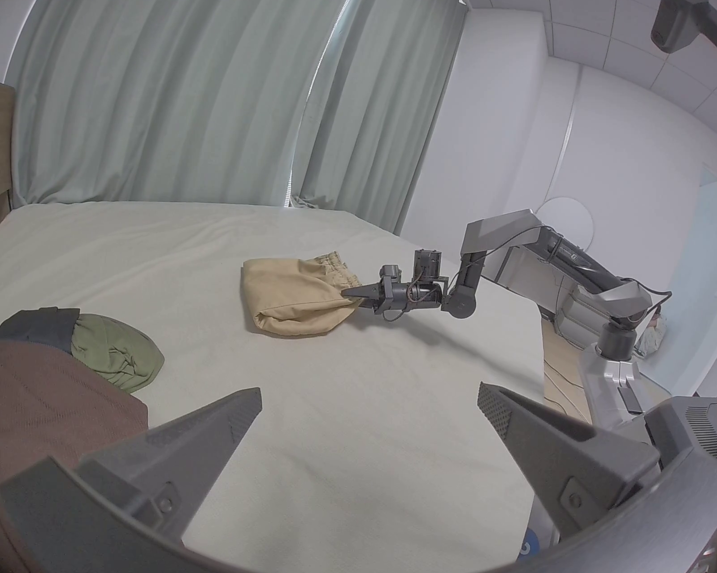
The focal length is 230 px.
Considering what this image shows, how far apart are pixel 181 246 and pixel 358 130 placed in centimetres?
140.1

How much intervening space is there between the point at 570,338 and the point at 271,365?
2.652 metres

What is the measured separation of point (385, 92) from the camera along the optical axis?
1365 mm

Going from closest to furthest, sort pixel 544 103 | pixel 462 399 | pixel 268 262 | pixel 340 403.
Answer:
pixel 340 403, pixel 462 399, pixel 268 262, pixel 544 103

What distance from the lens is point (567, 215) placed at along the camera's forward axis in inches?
72.08

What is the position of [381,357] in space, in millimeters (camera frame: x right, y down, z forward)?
(41, 128, 409)

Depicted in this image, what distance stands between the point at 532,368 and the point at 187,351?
0.727 m

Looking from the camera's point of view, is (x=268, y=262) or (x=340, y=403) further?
(x=268, y=262)

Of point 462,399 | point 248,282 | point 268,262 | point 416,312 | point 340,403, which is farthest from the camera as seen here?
point 416,312

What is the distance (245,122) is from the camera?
36.71 inches

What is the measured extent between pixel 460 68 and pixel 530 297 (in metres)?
2.554

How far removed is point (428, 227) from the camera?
7.142 ft

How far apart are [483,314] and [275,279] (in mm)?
635

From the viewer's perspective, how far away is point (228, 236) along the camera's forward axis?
0.682 m

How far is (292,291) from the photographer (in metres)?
0.426

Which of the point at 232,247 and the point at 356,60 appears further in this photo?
the point at 356,60

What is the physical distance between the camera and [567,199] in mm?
1805

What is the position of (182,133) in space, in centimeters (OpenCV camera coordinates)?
(-79.9, -67.1, 76.2)

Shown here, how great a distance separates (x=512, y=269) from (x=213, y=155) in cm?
283.5

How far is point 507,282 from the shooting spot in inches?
93.01

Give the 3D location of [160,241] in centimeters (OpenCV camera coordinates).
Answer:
(-54.6, -11.8, 51.7)

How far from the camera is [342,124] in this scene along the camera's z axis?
1291 mm

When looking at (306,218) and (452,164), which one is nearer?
(306,218)
